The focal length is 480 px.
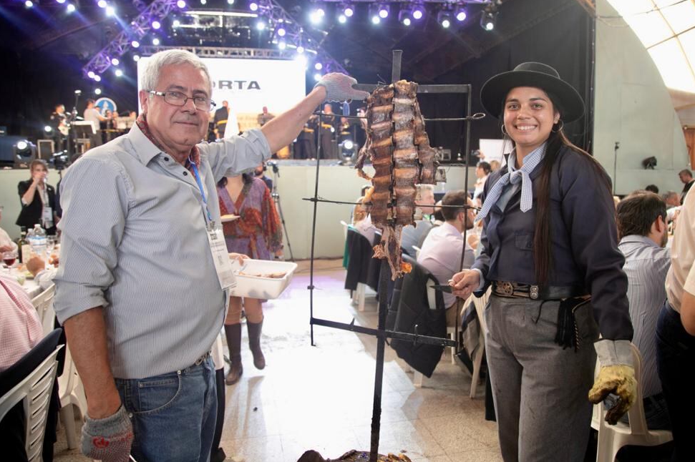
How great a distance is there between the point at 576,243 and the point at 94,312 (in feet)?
4.48

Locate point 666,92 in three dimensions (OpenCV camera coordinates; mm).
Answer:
(6833, -2965, 10204)

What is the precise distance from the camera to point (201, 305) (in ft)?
4.27

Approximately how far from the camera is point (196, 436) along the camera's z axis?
1363 mm

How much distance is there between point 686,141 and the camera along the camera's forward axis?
10462 mm

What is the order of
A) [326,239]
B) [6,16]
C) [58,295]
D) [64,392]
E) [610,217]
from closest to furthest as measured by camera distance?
[58,295] < [610,217] < [64,392] < [326,239] < [6,16]

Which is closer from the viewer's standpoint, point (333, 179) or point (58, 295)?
point (58, 295)

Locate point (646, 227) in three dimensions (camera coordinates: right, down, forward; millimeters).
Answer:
(1340, -18, 2141)

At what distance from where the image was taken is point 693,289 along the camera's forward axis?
1238 mm

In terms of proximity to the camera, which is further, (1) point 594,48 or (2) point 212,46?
(2) point 212,46

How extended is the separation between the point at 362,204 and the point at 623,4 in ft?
32.8

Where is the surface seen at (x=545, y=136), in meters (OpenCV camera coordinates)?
(0.67, -0.32, 1.63)

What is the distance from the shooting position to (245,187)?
3599 mm

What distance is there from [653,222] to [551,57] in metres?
9.75

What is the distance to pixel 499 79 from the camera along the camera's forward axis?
5.52ft

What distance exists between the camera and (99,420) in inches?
45.3

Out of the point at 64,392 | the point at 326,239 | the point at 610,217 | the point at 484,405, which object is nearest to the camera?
the point at 610,217

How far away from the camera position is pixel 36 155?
9.47 meters

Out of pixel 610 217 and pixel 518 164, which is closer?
pixel 610 217

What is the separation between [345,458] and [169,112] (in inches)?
56.1

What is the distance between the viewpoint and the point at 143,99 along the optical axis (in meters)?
1.35

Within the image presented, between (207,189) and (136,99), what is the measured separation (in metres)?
14.7

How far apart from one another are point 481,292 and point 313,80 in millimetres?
13640
